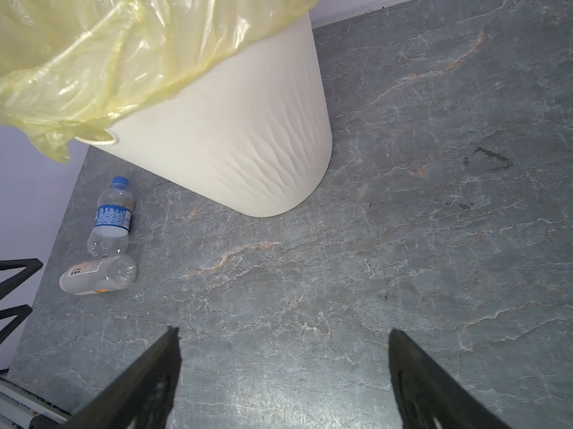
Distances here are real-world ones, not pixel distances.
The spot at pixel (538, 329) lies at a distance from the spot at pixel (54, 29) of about 56.0 cm.
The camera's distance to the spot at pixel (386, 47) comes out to 39.7 cm.
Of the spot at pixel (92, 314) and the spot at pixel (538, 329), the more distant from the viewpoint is the spot at pixel (92, 314).
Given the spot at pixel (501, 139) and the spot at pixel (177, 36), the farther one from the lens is the spot at pixel (501, 139).
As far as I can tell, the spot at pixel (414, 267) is 29.9 cm from the camera.
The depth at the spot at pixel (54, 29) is 23.3 cm.
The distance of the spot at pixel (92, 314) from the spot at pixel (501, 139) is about 72.4 cm.
